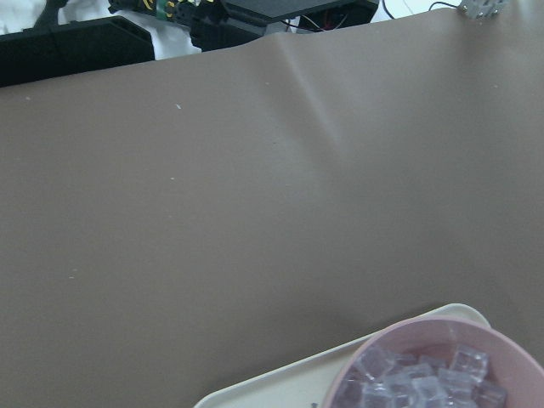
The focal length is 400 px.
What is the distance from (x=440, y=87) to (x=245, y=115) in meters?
0.282

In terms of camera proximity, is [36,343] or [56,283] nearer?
[36,343]

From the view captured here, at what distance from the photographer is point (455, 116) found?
52.9 cm

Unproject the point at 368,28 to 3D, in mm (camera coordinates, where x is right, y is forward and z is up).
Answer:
(139, 571, 257)

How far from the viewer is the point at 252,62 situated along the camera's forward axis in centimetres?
50.6

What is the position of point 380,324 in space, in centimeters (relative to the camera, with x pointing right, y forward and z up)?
(10.7, 39.2, -11.7)

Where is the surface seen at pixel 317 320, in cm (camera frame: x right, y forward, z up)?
(4.4, 38.4, -11.0)

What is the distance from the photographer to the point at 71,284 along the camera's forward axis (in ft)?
1.174

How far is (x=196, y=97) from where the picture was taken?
468 mm

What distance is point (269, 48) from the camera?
1.708ft

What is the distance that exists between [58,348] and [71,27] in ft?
1.112

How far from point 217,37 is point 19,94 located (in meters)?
0.252

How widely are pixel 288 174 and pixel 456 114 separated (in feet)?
0.855

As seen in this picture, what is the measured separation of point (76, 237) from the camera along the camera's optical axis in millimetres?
376

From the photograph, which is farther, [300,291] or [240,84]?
[240,84]

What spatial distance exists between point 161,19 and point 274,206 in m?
0.391

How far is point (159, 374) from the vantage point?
340 mm

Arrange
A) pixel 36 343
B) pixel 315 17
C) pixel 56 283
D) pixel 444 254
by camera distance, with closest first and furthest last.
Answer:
pixel 36 343 < pixel 56 283 < pixel 444 254 < pixel 315 17

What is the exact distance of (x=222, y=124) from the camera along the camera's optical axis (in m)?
0.459

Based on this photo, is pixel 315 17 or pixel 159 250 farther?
pixel 315 17

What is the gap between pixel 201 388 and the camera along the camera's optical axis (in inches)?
13.40

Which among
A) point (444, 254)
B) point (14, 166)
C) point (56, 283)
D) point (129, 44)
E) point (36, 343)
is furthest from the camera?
point (129, 44)

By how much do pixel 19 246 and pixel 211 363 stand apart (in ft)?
0.678
